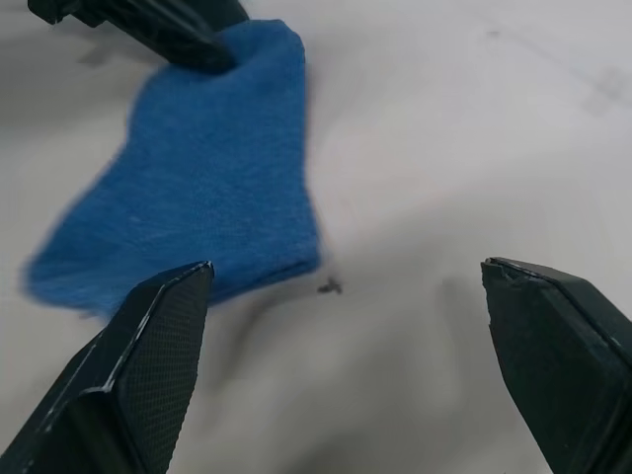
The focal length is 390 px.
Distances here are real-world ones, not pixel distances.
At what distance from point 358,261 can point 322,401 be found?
50 mm

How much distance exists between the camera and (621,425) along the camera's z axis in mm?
57

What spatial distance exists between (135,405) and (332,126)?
0.501 feet

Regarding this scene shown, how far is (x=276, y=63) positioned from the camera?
195 millimetres

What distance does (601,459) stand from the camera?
0.060 meters

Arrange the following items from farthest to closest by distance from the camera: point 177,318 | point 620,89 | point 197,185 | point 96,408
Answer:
1. point 620,89
2. point 197,185
3. point 177,318
4. point 96,408

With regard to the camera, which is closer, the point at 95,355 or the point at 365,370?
the point at 95,355

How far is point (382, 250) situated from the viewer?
0.144 meters

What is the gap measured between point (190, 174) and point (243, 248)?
0.045m

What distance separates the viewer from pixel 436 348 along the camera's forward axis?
0.121 m

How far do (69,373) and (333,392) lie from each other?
0.075 metres

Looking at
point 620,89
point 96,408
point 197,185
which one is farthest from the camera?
point 620,89

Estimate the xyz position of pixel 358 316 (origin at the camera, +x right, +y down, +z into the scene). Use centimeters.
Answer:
(1.6, 2.6, 12.9)

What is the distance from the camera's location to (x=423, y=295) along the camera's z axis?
0.434 ft

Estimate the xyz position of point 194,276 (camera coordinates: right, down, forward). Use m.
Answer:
(-0.027, 0.009, 0.090)

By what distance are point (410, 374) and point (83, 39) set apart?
25.6 cm

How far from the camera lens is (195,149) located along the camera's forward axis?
0.167 metres

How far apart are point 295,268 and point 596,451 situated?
0.094 m

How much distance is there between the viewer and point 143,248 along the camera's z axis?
137 millimetres

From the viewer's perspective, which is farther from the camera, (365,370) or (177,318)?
(365,370)

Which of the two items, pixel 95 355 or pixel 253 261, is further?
pixel 253 261

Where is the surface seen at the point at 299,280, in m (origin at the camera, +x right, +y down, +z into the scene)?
(-0.004, 0.015, 0.134)

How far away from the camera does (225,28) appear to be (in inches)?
8.04
